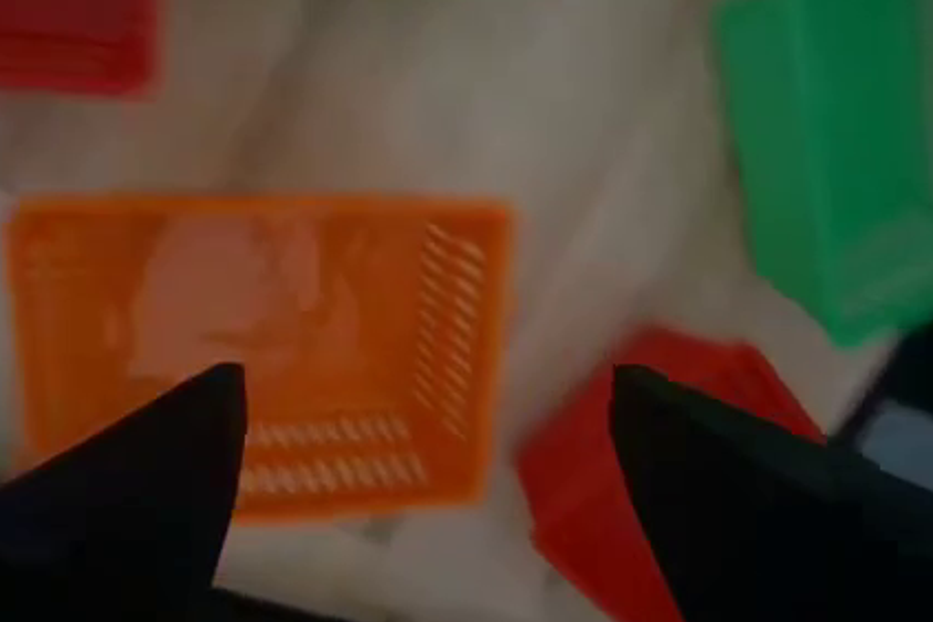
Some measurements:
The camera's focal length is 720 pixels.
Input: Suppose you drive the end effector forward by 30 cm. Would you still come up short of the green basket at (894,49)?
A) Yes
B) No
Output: B)
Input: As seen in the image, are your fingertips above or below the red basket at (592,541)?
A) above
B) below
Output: A)
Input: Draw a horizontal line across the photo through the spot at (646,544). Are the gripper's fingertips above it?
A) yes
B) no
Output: A)
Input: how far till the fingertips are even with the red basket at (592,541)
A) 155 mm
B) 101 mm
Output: A)
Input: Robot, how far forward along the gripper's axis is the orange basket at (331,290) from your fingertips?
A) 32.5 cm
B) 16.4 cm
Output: B)
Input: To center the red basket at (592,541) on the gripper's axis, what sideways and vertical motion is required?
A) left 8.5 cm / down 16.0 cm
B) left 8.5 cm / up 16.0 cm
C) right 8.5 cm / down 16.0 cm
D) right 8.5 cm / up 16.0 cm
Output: C)
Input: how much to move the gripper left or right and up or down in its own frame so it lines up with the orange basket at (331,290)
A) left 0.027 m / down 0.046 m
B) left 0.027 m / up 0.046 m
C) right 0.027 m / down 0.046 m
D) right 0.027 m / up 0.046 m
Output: A)
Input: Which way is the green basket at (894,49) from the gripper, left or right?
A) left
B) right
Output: B)
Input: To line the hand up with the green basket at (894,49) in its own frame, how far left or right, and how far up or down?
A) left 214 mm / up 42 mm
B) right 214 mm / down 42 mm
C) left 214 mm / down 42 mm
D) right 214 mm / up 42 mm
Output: D)
